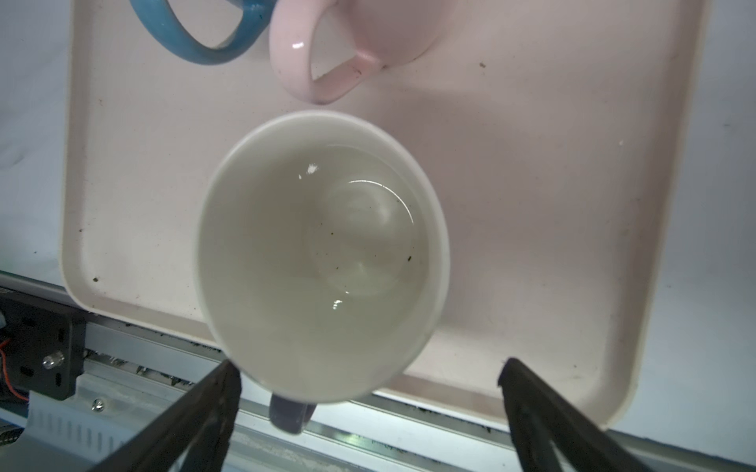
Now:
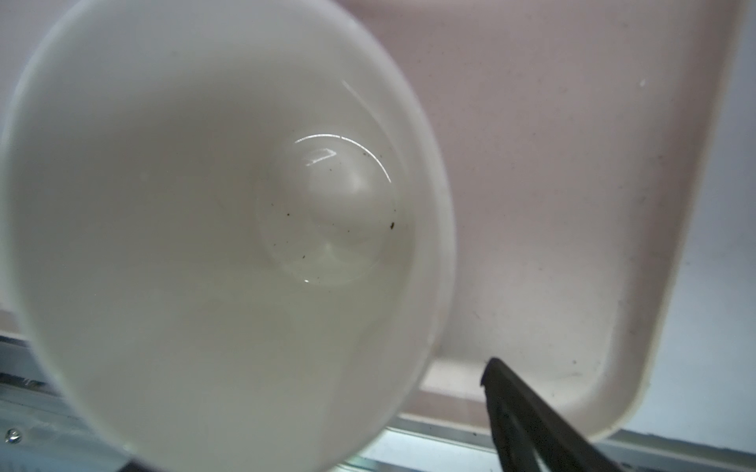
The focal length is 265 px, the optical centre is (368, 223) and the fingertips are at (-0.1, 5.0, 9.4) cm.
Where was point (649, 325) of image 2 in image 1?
[635, 336]
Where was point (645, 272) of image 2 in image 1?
[630, 291]
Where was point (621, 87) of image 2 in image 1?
[603, 145]
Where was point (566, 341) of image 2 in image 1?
[567, 347]
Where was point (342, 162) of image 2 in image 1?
[375, 201]
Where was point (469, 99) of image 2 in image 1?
[480, 152]
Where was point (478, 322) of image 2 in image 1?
[492, 327]
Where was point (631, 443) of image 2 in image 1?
[629, 445]
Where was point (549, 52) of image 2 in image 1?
[544, 119]
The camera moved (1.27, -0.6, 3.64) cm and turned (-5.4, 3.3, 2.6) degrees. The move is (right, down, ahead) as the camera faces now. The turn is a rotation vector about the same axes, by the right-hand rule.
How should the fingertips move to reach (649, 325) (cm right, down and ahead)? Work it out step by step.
In image 1: (635, 336)
Lens distortion: small
Corrected for the turn = (635, 336) rotated by (5.4, -3.3, -2.6) degrees = (602, 292)
Parallax in x = 602 − 649 = -47 px
Pixels from centre = 602 − 368 = 234 px
Depth = (focal length × move right − pixels from centre × move ahead) ÷ parallax = (265 × 1.27 − 234 × 3.64) ÷ (-47) = (336.55 − 851.76) ÷ (-47) = -515.21 ÷ (-47) = 11.0 cm
Right of the camera ≈ 11.7 cm
Down from the camera ≈ 4.0 cm
Offset = (right, down, depth) − fingertips = (11.7, 4.0, 11.0) − (-0.1, 5.0, 9.4) = (11.8, -1.0, 1.6) cm
If I closed now, would that point be between the fingertips? no
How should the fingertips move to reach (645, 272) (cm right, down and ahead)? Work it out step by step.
In image 1: (630, 291)
Lens distortion: small
Corrected for the turn = (630, 291) rotated by (5.4, -3.3, -2.6) degrees = (599, 251)
Parallax in x = 599 − 645 = -46 px
Pixels from centre = 599 − 368 = 231 px
Depth = (focal length × move right − pixels from centre × move ahead) ÷ parallax = (265 × 1.27 − 231 × 3.64) ÷ (-46) = (336.55 − 840.84) ÷ (-46) = -504.29 ÷ (-46) = 11.0 cm
Right of the camera ≈ 11.6 cm
Down from the camera ≈ 1.9 cm
Offset = (right, down, depth) − fingertips = (11.6, 1.9, 11.0) − (-0.1, 5.0, 9.4) = (11.7, -3.1, 1.6) cm
If I closed now, would that point be between the fingertips? no
